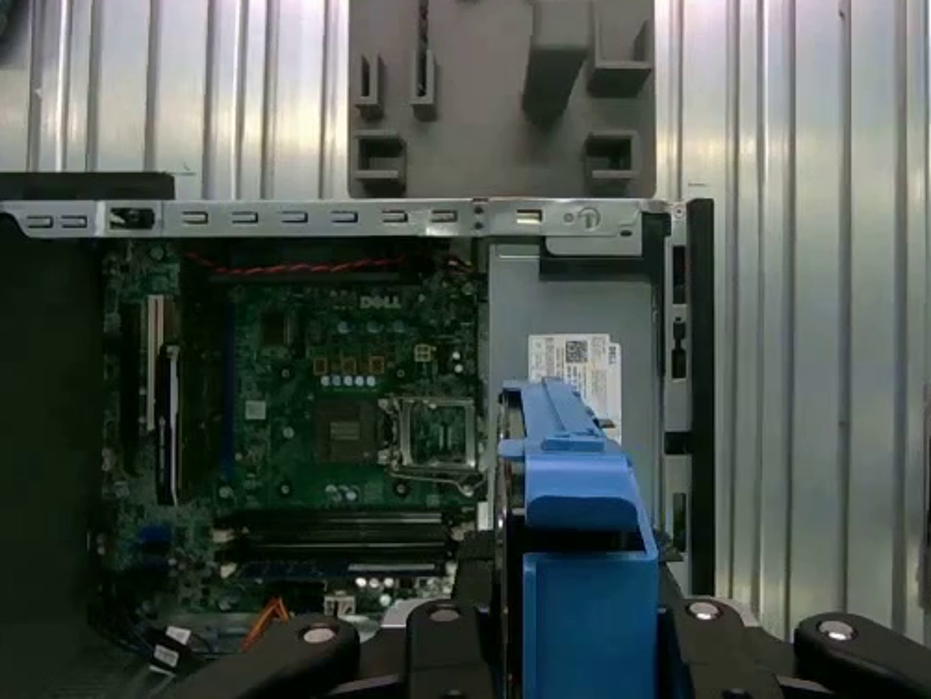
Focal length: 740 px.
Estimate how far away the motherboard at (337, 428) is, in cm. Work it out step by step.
True span ≈ 24.3 cm
Endpoints: (103, 430), (478, 428)
Apparent span = sqrt((478 - 103)^2 + (430 - 428)^2) = 375 px
Distance = focal length * true span / apparent span = 740 * 24.3 / 375 = 48.0 cm
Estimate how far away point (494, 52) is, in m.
0.498
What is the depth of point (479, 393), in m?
0.475
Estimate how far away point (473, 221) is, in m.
0.329
